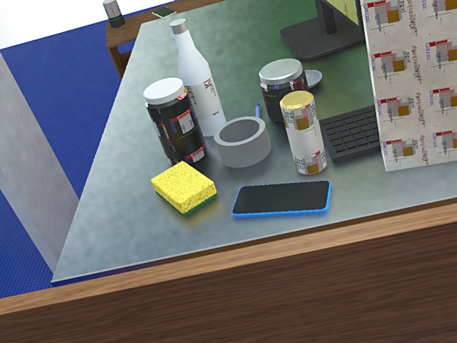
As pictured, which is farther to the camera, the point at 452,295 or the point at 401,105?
the point at 401,105

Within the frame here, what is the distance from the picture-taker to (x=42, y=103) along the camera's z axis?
4.095 meters

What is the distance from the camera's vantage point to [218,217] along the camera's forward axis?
90.1 cm

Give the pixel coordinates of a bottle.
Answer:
(198, 81)

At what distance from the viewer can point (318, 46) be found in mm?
1304

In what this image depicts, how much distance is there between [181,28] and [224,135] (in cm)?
20.9

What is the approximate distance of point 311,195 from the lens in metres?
0.869

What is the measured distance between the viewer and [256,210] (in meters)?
0.875

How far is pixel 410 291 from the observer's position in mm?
463

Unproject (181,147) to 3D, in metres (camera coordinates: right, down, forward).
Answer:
(-0.087, -0.044, 1.024)

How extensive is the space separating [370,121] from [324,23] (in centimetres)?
44.5

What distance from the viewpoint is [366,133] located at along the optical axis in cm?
95.0

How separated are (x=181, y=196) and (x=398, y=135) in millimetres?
355

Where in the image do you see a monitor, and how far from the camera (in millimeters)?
(325, 31), 1343 millimeters

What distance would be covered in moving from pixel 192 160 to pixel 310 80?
1.093 feet

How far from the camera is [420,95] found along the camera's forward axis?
797 millimetres

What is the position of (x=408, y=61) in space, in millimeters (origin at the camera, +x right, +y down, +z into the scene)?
(248, -151, 769)

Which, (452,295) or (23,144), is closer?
(452,295)

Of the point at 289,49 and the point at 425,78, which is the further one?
the point at 289,49
